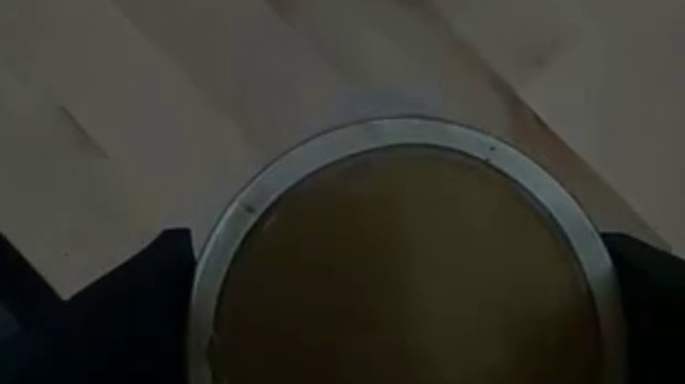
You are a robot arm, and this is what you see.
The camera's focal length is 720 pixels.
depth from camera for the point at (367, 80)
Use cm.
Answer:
roughly 29.8 centimetres
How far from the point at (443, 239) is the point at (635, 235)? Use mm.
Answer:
roughly 226 millimetres
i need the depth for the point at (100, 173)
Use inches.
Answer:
roughly 12.0 inches
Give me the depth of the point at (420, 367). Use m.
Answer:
roughly 0.094 metres
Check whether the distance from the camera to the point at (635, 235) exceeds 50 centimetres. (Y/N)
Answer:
N
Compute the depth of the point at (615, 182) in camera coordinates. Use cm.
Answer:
roughly 29.4 centimetres
